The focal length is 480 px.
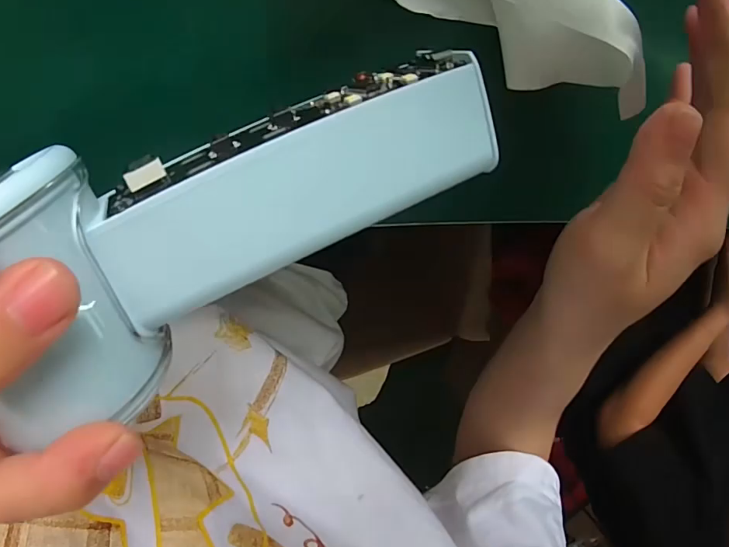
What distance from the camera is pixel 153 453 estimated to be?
0.175 metres

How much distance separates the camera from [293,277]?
34.1cm

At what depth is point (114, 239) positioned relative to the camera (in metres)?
0.084

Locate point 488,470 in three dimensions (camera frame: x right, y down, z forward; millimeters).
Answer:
(86, 119, 280)

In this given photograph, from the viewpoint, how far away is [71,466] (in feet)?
0.241

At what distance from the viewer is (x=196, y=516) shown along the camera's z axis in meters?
0.158

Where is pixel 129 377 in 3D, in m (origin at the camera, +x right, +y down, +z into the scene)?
(-0.049, 0.022, 0.091)

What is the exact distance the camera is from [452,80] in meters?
0.107

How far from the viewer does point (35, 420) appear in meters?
0.074

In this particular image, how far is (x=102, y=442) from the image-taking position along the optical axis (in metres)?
0.078

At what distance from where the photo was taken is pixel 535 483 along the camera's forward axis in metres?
0.276
